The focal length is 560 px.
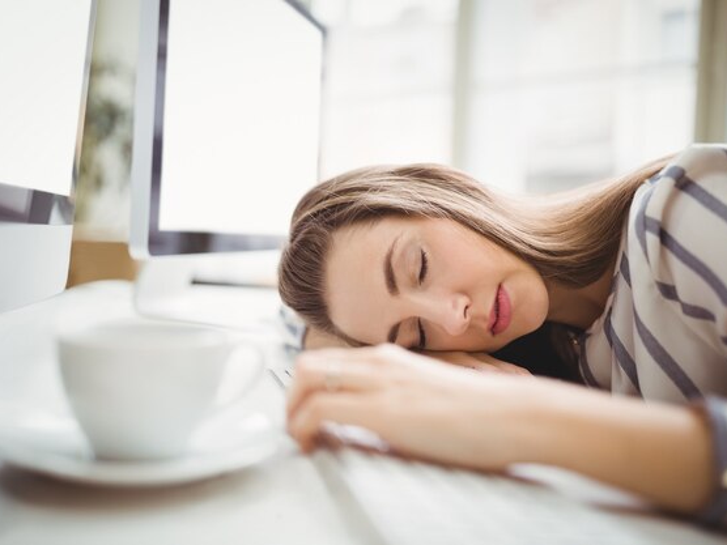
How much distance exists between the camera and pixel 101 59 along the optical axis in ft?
5.44

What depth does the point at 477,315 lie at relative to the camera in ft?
2.33

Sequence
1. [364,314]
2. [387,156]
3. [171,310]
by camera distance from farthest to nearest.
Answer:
[387,156]
[171,310]
[364,314]

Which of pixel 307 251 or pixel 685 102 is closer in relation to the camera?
pixel 307 251

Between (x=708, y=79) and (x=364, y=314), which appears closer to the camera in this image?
(x=364, y=314)

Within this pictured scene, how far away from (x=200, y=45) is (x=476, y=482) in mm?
643

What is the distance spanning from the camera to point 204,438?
1.12 ft

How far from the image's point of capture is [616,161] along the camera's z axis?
7.41 feet

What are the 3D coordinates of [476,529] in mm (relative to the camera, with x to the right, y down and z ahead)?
(52, 118, 255)

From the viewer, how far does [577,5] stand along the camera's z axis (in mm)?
2331

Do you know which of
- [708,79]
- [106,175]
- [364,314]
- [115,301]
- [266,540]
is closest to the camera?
[266,540]

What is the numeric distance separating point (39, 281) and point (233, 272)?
4.22 ft

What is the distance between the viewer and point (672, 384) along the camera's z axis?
532mm

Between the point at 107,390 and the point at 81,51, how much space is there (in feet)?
1.56

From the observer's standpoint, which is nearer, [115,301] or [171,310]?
[171,310]

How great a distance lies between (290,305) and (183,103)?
0.33m

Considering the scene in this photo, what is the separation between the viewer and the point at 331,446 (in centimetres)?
37

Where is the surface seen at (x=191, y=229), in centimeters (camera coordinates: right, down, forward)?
(-23, -6, 74)

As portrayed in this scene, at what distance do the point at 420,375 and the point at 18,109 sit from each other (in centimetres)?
43

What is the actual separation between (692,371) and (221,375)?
0.45 metres

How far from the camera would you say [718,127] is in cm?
204

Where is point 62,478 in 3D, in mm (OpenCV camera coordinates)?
(-155, 106, 285)

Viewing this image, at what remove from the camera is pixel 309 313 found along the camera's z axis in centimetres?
83
